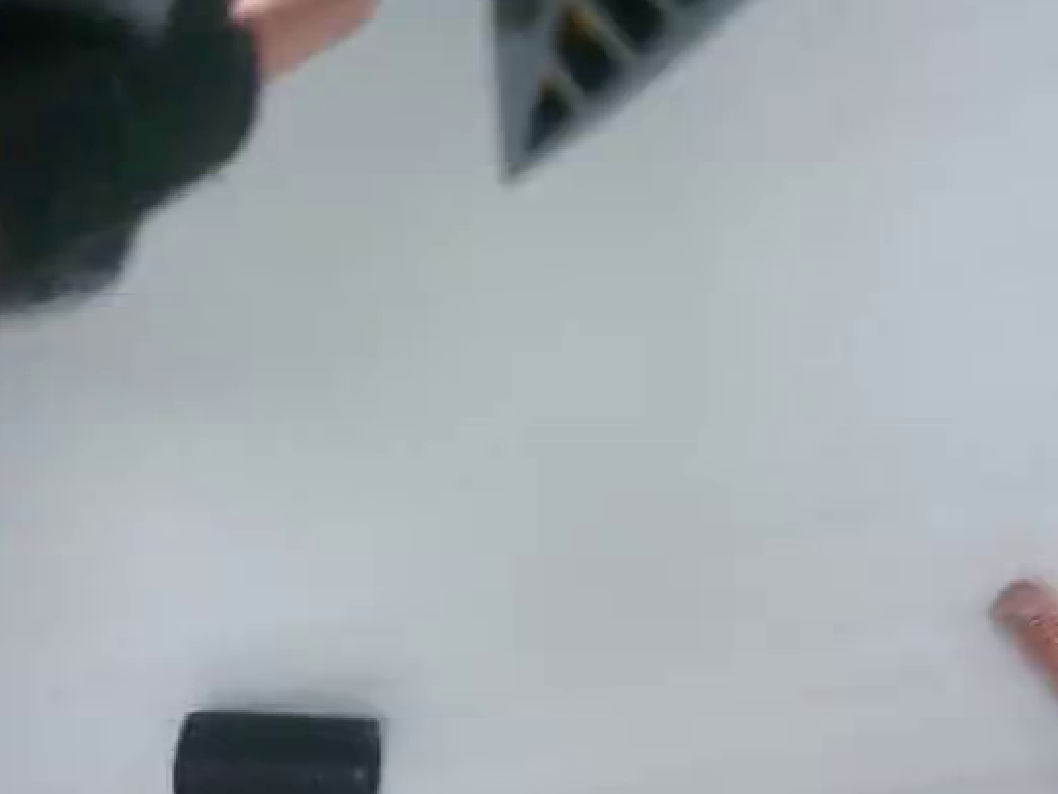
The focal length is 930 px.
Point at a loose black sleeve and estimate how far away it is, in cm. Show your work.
Pixel: (275, 766)
Endpoints: (175, 760), (379, 771)
Span in pixels = sqrt((379 - 175)**2 + (771 - 760)**2) = 204 px
Real span ~ 5.2 cm
Distance = focal length * real span / span in pixels = 930 * 5.2 / 204 = 23.7 cm
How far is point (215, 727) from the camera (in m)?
0.24
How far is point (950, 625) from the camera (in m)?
0.26
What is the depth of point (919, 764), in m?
0.23
